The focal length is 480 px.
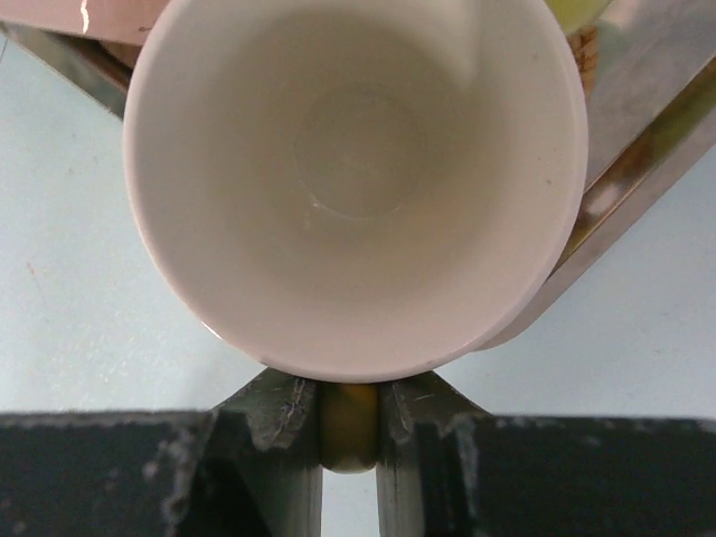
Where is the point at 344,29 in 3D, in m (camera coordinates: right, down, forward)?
(-0.003, -0.054, 0.108)

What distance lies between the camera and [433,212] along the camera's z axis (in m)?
0.132

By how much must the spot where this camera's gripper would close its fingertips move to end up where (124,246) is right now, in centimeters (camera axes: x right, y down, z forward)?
(-9.8, -2.7, 5.6)

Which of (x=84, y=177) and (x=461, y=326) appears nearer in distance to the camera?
(x=461, y=326)

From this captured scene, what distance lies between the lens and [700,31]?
17.5cm

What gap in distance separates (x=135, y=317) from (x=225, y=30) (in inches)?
6.41

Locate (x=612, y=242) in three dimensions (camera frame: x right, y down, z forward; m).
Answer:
(0.102, -0.010, 0.193)

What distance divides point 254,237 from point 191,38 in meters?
0.046

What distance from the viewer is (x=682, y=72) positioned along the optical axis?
0.179 metres

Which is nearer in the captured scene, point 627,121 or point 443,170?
point 443,170

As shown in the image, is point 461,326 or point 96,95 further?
point 96,95

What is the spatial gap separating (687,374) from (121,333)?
0.262 meters

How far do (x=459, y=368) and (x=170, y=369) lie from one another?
0.135m

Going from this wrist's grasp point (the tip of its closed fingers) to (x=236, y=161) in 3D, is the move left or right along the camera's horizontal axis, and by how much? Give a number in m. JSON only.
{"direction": "left", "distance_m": 0.027}

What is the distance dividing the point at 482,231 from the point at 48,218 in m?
0.185

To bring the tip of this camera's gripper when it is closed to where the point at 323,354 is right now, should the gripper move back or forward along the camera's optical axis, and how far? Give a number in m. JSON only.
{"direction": "back", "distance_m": 0.056}

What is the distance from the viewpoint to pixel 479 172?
4.58 inches

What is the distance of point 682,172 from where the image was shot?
0.182m

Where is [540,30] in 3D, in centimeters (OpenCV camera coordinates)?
(3.1, -4.0, 8.1)

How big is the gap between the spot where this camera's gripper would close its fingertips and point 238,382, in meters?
0.101

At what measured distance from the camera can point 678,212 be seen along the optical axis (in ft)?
0.647

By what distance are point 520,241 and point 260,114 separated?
69 millimetres

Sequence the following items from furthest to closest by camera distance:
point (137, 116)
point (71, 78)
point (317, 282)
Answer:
point (71, 78) > point (317, 282) > point (137, 116)

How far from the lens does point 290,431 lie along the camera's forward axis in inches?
2.52

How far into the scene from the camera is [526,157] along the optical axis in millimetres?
99

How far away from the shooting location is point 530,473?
0.032 meters

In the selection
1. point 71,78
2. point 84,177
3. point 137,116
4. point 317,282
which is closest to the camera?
point 137,116
